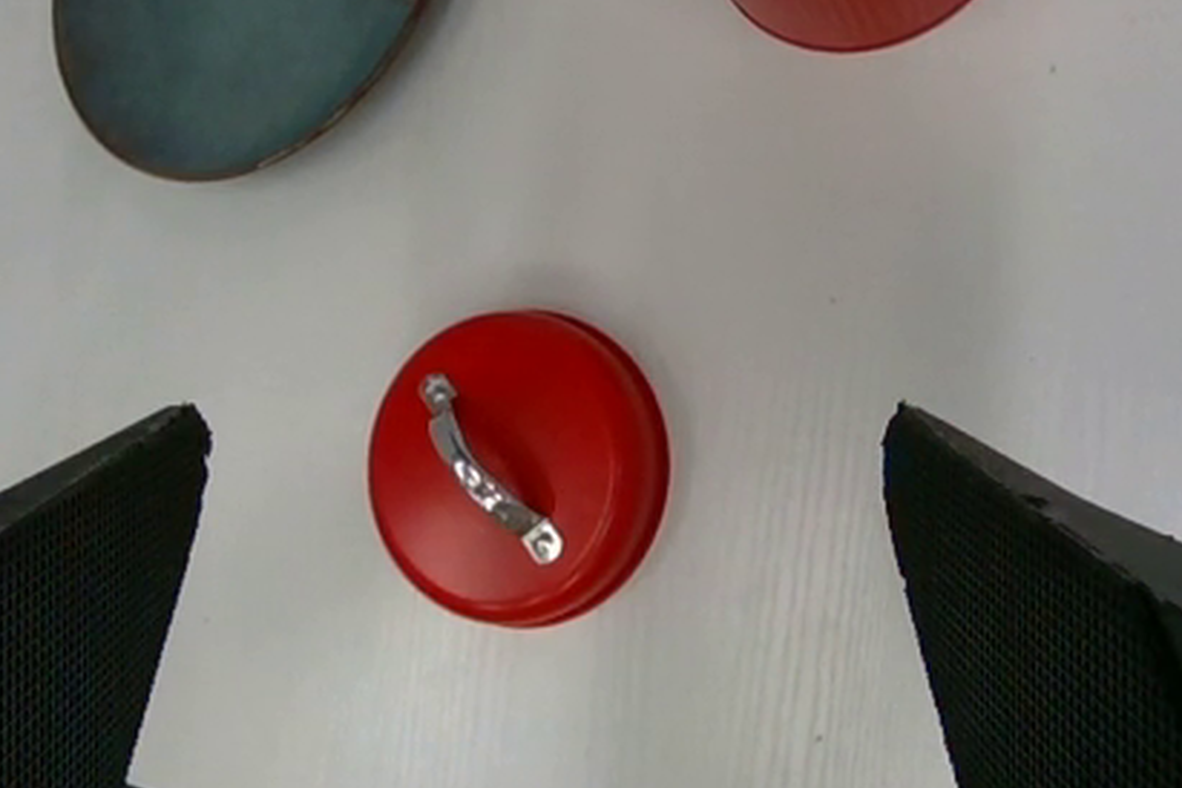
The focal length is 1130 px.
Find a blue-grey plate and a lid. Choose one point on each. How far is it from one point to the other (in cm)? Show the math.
Blue-grey plate: at (214, 41), depth ≈ 48.8 cm
Lid: at (521, 429), depth ≈ 37.6 cm
Gap across the image ≈ 20.5 cm
Depth gap = 48.8 - 37.6 = 11.2 cm
Straight-line distance = √(gap across the image² + depth gap²) = √(20.5² + 11.2²) = 23.4 cm
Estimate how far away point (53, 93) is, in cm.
53.5
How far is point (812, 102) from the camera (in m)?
0.380
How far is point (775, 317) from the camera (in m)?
0.371
